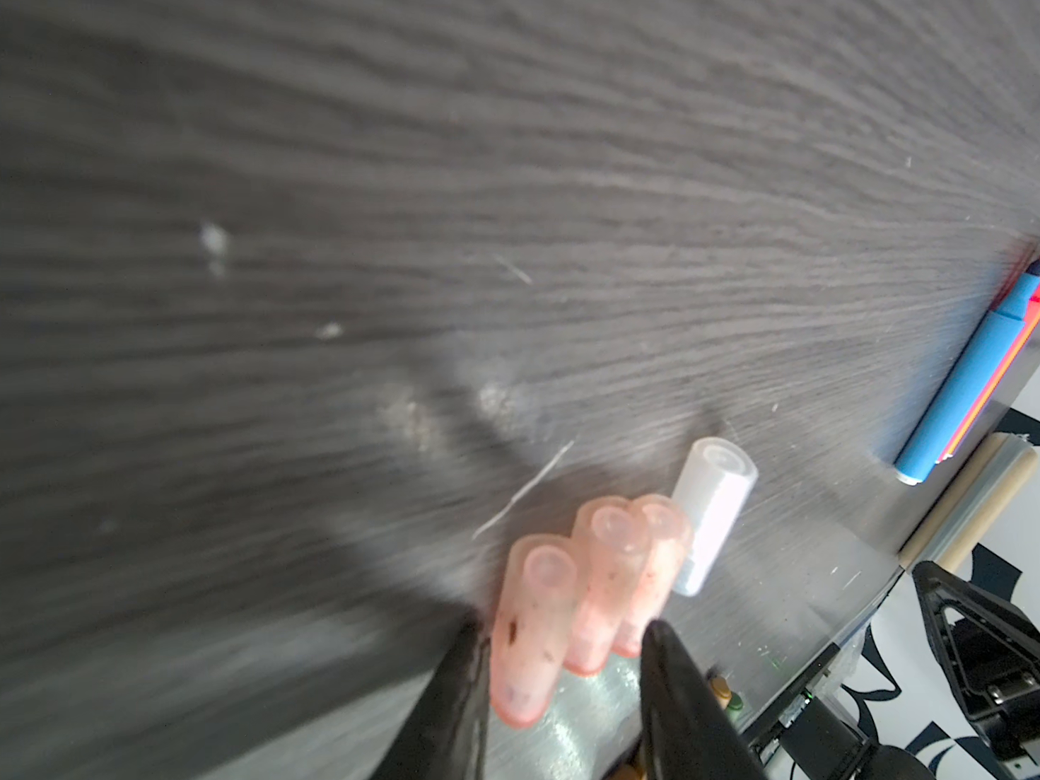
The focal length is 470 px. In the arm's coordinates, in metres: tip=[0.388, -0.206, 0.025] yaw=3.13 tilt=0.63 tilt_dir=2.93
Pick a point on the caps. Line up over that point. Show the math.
Caps: at (599, 563)
Spot straight below the gripper: (557, 655)
Offset right in the picture ≈ 0.011 m
Offset up in the picture ≈ 0.016 m
Picture right, in the arm's axes = (cos(yaw), sin(yaw)) = (cos(3.13), sin(3.13)) = (-1.000, 0.012)
Picture up, in the arm's axes = (-sin(yaw), cos(yaw)) = (-0.012, -1.000)
Move = offset right × picture right + offset up × picture up = 0.011 × (-1.000, 0.012) + 0.016 × (-0.012, -1.000) = (-0.011, -0.016) m
New position = tip + move = (0.388, -0.206) + (-0.011, -0.016) = (0.377, -0.222) m
Length of the move = √((-0.011)² + (-0.016)²) = 0.019 m
Lined up already (within 0.02 m)? 0.019 < 0.02, so yes
